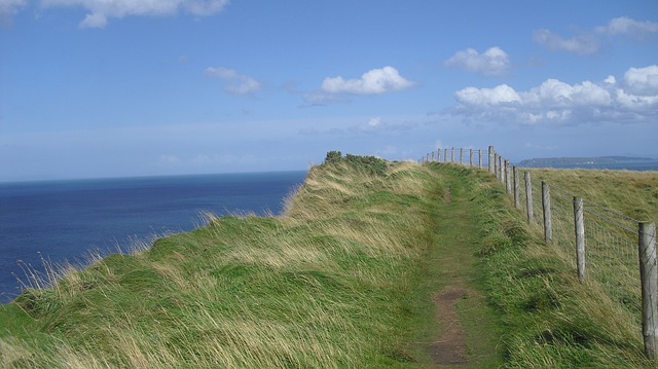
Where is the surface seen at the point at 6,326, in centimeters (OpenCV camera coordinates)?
(-562, 248, 1012)

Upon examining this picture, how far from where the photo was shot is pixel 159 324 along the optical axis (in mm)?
7691

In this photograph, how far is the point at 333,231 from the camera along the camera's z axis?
13.8 meters

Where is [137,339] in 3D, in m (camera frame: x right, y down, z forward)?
(-2.28, 1.85, 6.91)

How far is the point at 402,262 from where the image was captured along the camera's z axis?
12.0 metres

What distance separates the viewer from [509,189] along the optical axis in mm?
22250

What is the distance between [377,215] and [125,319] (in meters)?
9.26

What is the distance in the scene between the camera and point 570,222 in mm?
16516

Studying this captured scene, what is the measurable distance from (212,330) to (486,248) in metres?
7.73

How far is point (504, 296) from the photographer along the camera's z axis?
31.1ft

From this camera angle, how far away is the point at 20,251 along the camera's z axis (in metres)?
44.3

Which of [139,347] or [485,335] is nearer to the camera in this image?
[139,347]

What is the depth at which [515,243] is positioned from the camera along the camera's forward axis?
13.1 meters

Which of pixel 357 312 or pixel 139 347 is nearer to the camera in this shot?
pixel 139 347

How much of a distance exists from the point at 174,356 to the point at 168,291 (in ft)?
10.1

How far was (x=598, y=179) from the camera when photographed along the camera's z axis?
33438mm

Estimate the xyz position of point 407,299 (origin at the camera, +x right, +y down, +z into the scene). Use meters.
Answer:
(1.33, 1.95, 9.84)

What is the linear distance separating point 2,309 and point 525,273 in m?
9.79

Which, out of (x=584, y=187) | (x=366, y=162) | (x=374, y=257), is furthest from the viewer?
(x=366, y=162)

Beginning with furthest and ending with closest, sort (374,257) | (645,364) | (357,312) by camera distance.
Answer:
(374,257)
(357,312)
(645,364)

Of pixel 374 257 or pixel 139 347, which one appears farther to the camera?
pixel 374 257

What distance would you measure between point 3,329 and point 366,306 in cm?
613

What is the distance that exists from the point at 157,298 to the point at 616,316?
6.52 m
